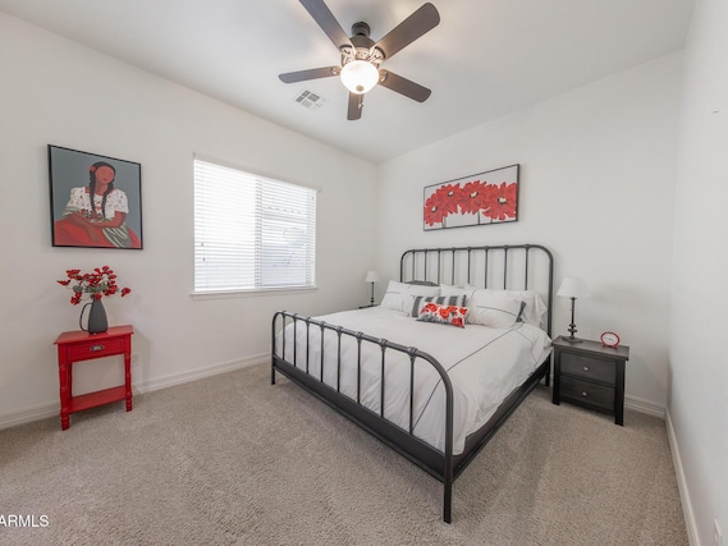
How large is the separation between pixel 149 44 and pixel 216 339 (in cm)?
261

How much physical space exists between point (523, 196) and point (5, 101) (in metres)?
4.32

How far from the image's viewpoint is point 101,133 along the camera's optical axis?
229 centimetres

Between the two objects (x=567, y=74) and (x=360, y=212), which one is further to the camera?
(x=360, y=212)

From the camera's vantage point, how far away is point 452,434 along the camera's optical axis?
1.29 meters

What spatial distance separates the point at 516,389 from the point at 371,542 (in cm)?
137

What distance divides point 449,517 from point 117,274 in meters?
2.96

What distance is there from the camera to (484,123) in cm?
319

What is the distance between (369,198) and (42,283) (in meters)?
3.60

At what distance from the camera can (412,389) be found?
1483 millimetres

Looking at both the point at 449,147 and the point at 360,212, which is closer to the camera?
the point at 449,147

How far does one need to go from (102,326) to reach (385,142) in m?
3.50

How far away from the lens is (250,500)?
4.69 ft

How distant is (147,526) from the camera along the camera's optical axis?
1.29 metres

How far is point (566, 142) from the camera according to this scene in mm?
2664

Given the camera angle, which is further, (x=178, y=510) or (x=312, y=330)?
(x=312, y=330)

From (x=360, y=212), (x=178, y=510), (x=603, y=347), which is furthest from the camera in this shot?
(x=360, y=212)

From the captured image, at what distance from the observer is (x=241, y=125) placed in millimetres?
3031

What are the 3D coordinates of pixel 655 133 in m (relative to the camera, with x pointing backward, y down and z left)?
(-2.22, -1.13, -2.36)

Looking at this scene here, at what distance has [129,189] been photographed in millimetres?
2409

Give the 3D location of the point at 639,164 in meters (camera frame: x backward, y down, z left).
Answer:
(-2.29, -0.91, -2.30)

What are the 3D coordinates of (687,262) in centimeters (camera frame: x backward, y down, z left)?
(-165, -6, -195)

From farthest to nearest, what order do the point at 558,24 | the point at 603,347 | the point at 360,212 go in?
the point at 360,212, the point at 603,347, the point at 558,24
